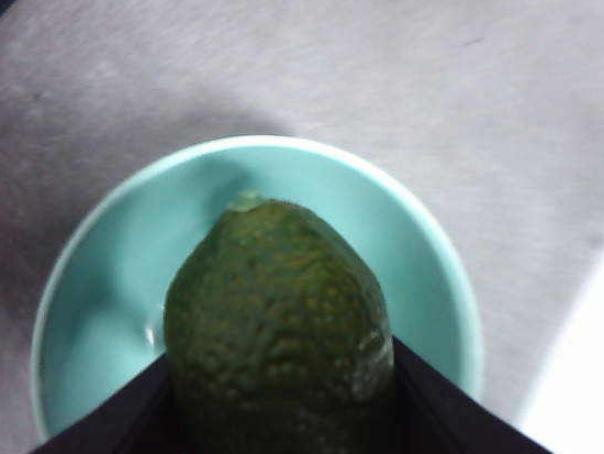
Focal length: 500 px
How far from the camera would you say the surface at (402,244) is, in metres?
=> 0.164
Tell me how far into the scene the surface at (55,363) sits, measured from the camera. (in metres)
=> 0.131
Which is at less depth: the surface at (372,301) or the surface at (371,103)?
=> surface at (372,301)
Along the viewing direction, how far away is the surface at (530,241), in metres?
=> 0.235
